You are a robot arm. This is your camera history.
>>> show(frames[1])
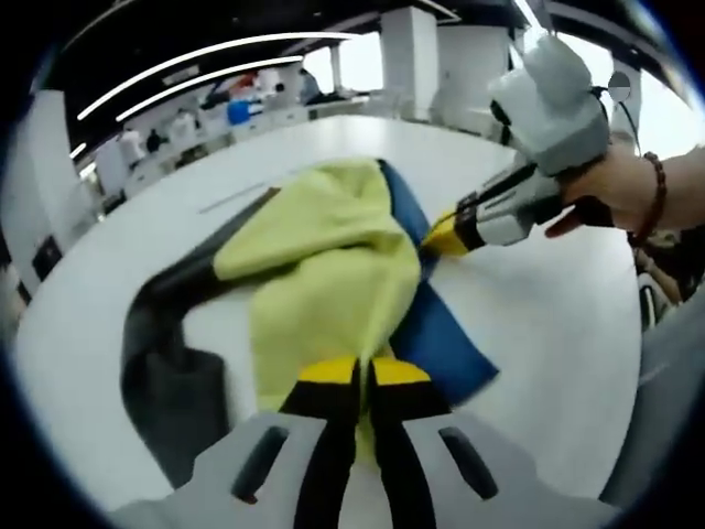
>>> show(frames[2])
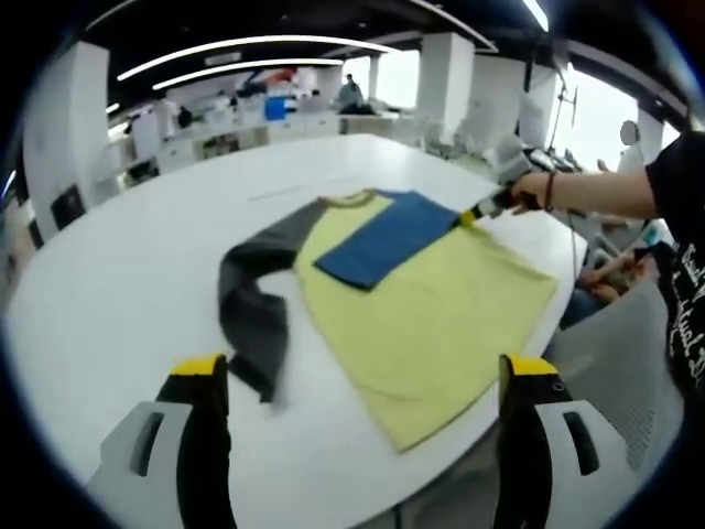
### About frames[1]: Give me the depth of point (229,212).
300mm

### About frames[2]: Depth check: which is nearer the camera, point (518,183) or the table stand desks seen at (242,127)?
point (518,183)

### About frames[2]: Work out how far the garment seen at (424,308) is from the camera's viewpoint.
267mm

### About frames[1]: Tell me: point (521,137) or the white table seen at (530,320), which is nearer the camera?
point (521,137)

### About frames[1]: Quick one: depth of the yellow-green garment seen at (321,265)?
146mm

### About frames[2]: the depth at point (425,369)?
205mm

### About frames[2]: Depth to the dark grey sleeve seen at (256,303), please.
230mm

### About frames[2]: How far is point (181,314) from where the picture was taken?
228mm

